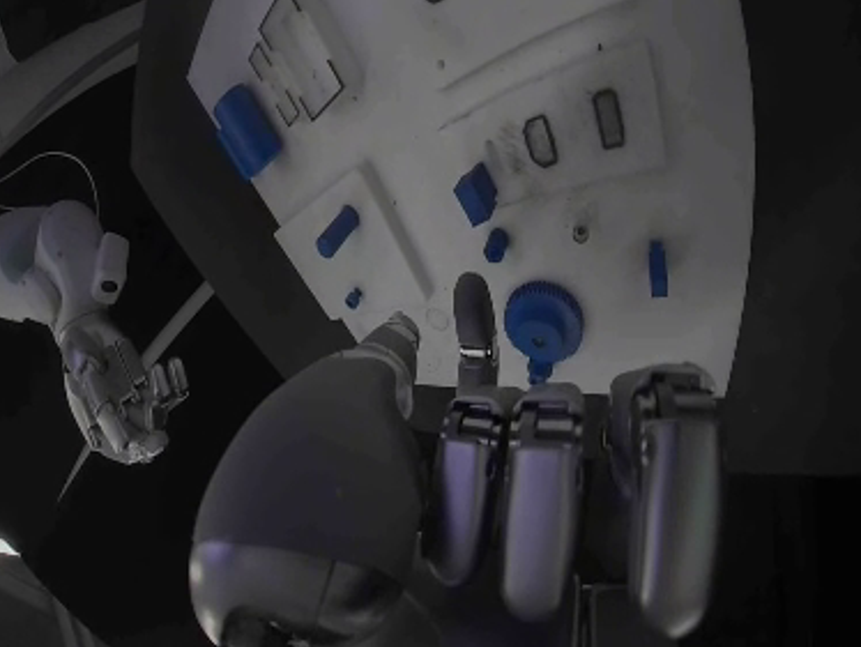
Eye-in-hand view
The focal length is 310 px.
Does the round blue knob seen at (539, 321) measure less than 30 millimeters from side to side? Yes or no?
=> No.
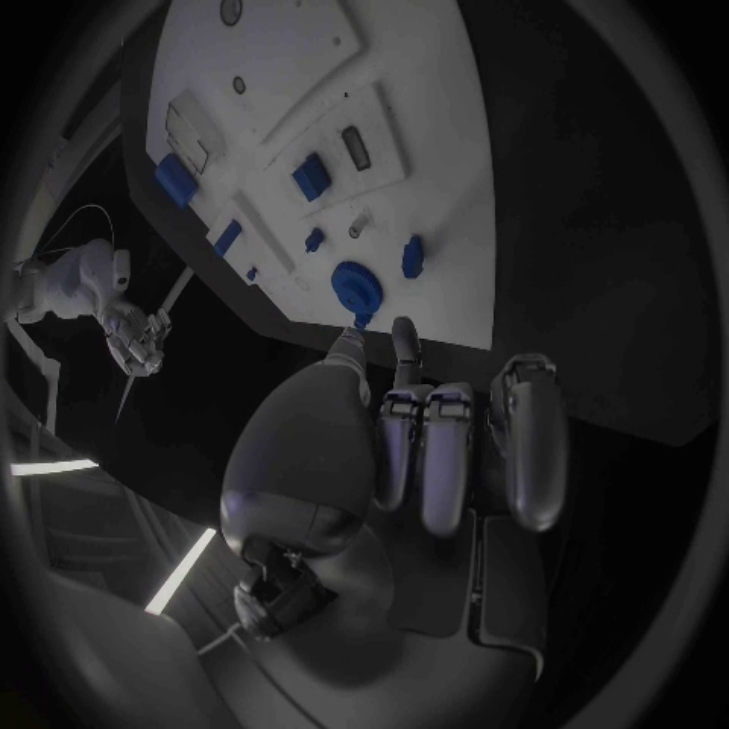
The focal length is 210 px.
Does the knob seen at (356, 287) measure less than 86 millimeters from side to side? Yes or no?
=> Yes.
